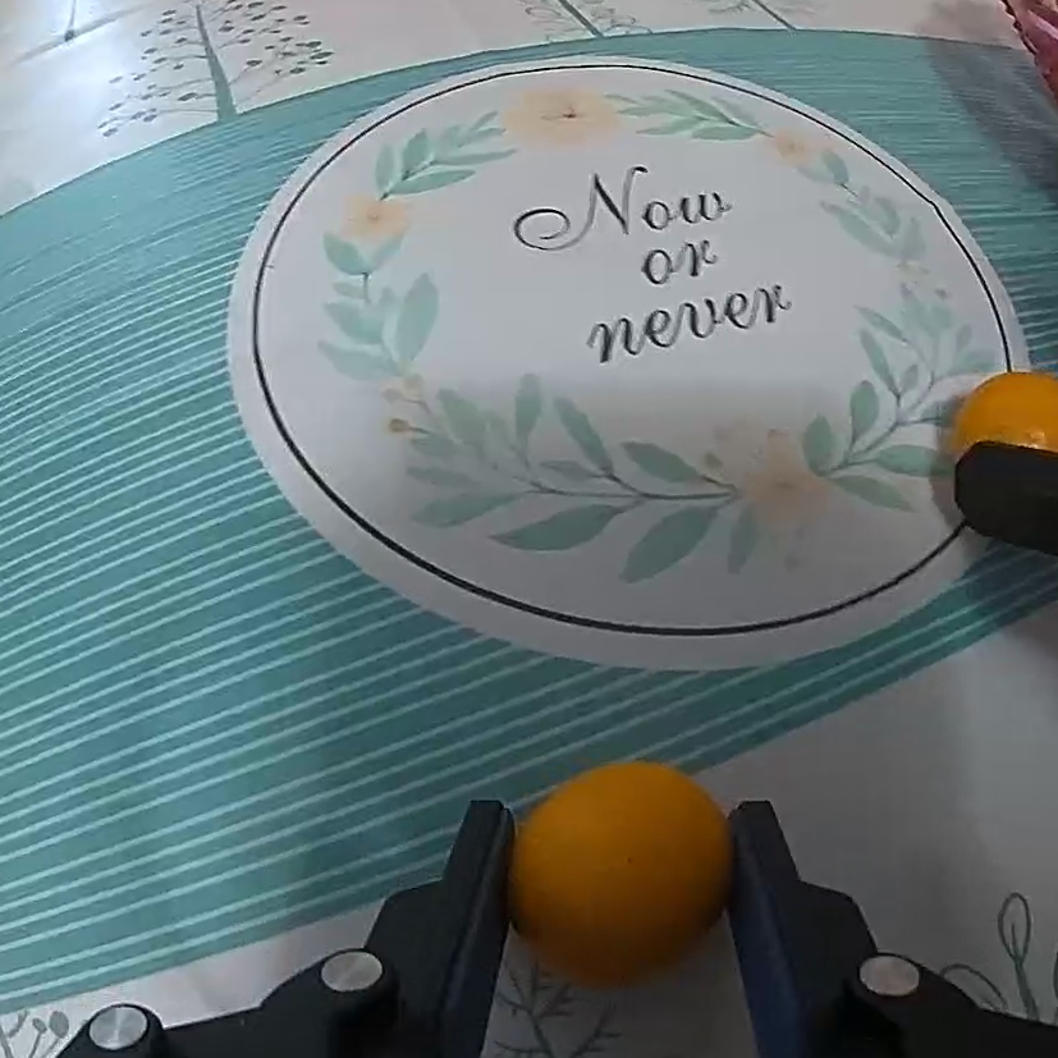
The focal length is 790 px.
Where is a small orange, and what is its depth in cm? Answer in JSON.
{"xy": [622, 866], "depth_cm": 10.0}
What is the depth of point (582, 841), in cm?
10.1
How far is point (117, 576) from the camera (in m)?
0.135
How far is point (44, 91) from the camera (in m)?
0.192
